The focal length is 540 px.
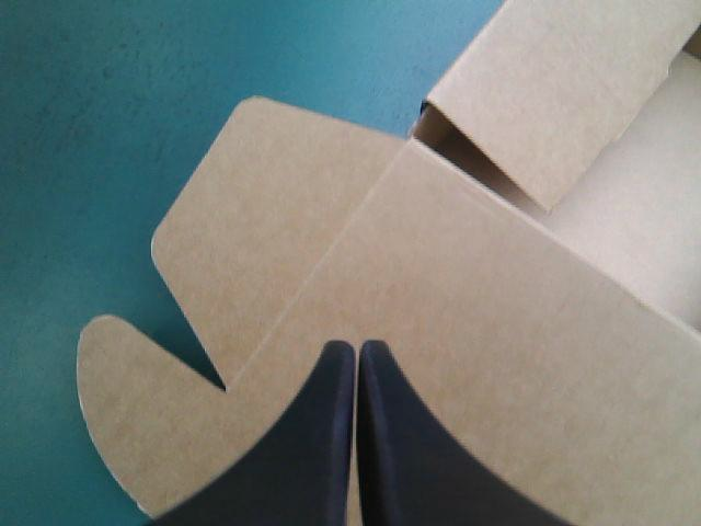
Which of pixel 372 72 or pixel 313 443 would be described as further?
pixel 372 72

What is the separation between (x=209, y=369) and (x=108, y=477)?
0.090 metres

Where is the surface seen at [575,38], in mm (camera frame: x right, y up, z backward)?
(116, 102, -280)

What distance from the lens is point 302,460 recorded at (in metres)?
0.074

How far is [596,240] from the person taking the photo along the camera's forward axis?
0.356 meters

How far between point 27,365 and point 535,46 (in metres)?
0.374

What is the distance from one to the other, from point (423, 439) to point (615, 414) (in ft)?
0.633

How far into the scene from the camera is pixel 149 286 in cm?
37.6

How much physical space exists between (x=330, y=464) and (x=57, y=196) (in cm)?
38.9

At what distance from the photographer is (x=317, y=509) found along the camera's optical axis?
2.42 inches

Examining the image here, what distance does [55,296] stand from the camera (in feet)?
1.244

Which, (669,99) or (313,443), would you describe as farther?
(669,99)

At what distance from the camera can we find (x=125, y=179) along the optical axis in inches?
15.52

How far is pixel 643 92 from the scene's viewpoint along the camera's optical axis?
28.4 centimetres

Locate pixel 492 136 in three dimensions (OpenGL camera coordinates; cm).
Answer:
(7.2, 5.1, -27.4)

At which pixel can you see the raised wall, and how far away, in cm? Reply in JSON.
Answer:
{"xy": [559, 99], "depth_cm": 27.8}

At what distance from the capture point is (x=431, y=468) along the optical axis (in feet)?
0.238

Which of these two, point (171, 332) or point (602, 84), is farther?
point (171, 332)

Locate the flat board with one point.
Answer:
[493, 308]
